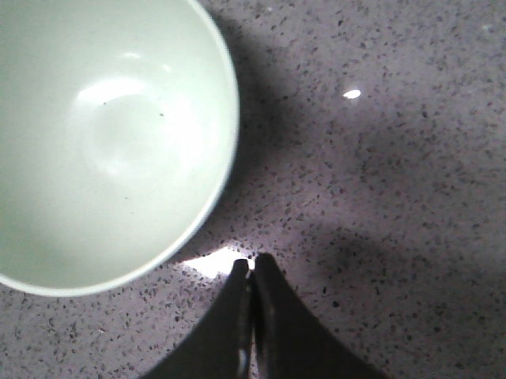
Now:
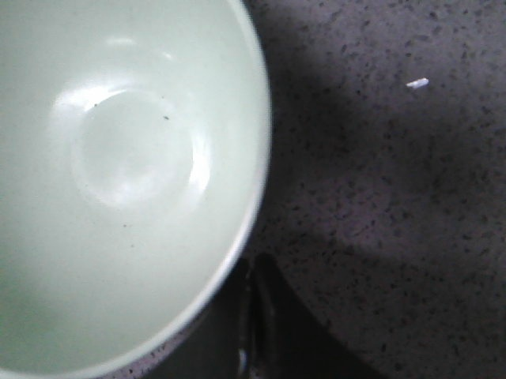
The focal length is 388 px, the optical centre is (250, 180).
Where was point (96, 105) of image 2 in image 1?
[105, 103]
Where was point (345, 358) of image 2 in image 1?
on the gripper
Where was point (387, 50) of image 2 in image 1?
[329, 69]
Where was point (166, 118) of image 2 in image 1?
[161, 115]
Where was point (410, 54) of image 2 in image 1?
[346, 73]
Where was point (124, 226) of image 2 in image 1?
[125, 198]
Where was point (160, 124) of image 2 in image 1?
[157, 119]
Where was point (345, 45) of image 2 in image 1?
[299, 64]
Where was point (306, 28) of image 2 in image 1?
[270, 50]
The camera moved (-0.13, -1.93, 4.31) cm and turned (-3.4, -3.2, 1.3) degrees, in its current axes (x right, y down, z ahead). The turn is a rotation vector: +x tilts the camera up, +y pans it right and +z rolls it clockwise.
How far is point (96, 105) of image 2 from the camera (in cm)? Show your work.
In image 1: (105, 103)
Lens distortion: small
With the camera's turn undone = (105, 103) rotated by (3.4, 3.2, -1.3) degrees = (126, 84)
Disparity in x = 126 - 96 = 30 px
Pixels from centre = 126 - 250 = -124 px
Depth = (focal length * move right - pixels from centre * move ahead) / disparity = (388 * (-0.13) - (-124) * 4.31) / 30 = (-50.44 - (-534.44)) / 30 = 484 / 30 = 16.1 cm
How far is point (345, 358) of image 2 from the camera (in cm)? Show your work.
In image 1: it moves with the camera, so can't triangulate
Depth ≈ 6.5 cm
